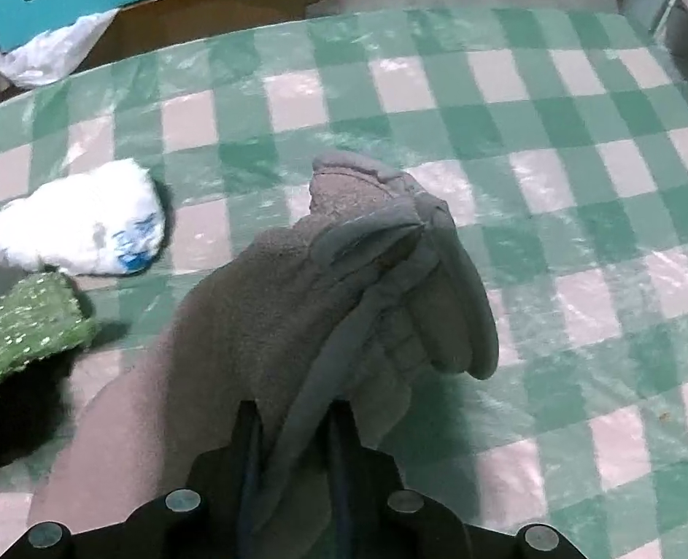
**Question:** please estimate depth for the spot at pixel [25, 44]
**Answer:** Close to 33.4 cm.

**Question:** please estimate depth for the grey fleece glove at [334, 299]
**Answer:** Close to 12.3 cm.

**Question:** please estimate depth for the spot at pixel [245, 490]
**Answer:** Close to 8.3 cm.

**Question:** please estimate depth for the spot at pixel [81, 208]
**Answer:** Close to 17.4 cm.

